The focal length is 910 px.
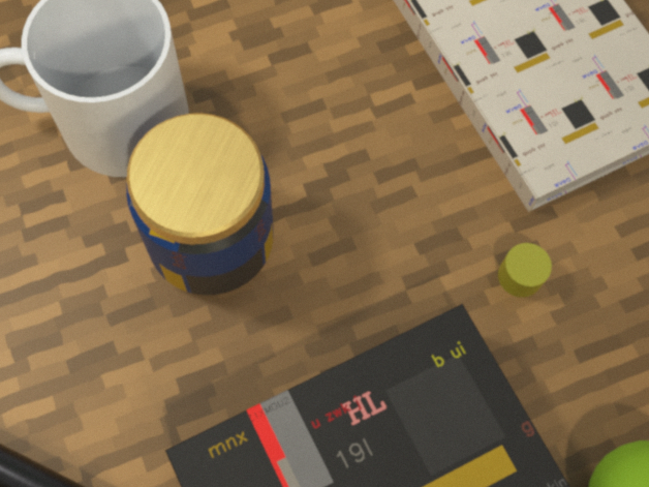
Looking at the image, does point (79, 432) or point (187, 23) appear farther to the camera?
point (187, 23)

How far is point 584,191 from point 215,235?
27.0 cm

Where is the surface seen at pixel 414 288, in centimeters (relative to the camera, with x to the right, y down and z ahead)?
(5.9, 3.0, 59.6)

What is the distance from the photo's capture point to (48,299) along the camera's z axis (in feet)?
1.924

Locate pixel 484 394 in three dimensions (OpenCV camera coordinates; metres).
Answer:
(0.091, 0.086, 0.520)

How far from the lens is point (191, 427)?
560mm

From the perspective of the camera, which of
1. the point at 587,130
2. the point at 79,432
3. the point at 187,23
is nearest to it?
the point at 79,432

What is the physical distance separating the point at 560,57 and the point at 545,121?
5.3cm

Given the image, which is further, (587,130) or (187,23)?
(187,23)

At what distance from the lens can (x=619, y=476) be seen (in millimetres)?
504

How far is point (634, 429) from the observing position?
56.7 cm

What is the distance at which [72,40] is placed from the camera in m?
0.597

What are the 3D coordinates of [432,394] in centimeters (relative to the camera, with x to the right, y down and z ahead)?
(6.2, 8.6, 51.9)

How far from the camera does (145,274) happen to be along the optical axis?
59.4 cm

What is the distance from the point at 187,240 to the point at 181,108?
13.4 cm

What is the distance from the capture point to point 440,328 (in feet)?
1.751

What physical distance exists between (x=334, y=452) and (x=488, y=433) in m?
0.087

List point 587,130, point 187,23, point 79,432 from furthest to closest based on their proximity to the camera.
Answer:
1. point 187,23
2. point 587,130
3. point 79,432

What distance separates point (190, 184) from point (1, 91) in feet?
0.557

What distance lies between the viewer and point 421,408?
51.6 centimetres

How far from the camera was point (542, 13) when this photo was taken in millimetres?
650

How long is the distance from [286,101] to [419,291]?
6.54 inches
